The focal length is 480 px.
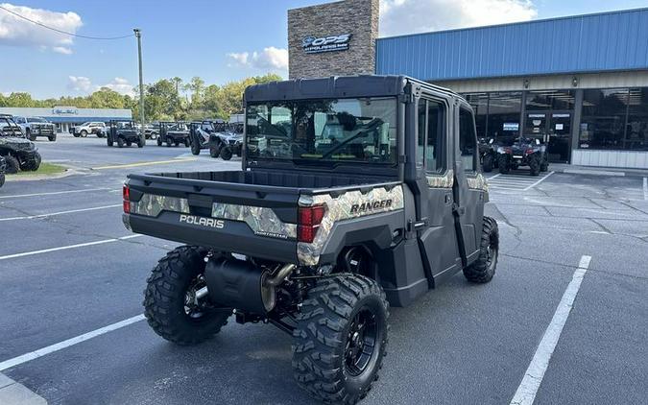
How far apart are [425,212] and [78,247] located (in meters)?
5.62

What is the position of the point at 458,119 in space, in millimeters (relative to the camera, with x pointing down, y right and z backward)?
(-782, 1266, -4547)

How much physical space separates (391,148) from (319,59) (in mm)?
25364

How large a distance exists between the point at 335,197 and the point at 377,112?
124 cm

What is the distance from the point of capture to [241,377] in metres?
3.54

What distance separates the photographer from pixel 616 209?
39.1ft

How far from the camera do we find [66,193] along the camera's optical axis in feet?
42.8

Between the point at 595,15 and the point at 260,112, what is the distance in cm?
2179

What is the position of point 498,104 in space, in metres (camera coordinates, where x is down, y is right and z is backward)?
(-5.01, 8.89, -24.56)

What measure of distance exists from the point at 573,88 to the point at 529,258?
18.6m

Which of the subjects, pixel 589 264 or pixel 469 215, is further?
pixel 589 264

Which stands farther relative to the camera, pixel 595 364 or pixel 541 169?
pixel 541 169

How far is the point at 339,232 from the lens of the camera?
9.72 ft

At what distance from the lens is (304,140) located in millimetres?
4375

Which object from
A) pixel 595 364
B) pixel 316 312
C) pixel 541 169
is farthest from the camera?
pixel 541 169

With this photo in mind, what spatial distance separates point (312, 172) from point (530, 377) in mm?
2393

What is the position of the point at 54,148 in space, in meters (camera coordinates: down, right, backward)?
(-3.57, -17.77, -31.81)

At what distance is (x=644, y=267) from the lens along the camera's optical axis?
22.0 ft

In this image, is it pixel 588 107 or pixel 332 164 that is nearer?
pixel 332 164

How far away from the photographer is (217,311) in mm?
4078

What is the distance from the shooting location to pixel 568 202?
43.0 ft

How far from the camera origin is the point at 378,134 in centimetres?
392

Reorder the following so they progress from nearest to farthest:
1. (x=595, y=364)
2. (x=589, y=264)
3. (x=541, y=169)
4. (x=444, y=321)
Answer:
(x=595, y=364) < (x=444, y=321) < (x=589, y=264) < (x=541, y=169)
